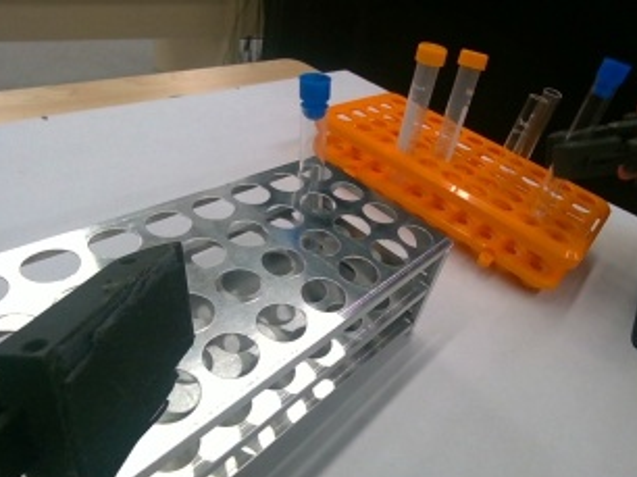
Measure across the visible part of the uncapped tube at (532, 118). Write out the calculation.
Real span ≈ 5.3 cm
Edges: (516, 150), (549, 88)
Span in the image = √((549 - 516)² + (150 - 88)²) = 70 px
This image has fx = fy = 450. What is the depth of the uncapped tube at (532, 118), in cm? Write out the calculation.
Depth = focal length · real span / span in the image = 450 · 5.3 / 70 = 34.1 cm
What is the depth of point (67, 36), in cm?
142.6
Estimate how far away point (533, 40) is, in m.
1.053
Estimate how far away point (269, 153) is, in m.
0.413
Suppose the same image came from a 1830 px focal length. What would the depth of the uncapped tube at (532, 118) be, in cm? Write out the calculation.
Depth = focal length · real span / span in the image = 1830 · 5.3 / 70 = 138.6 cm
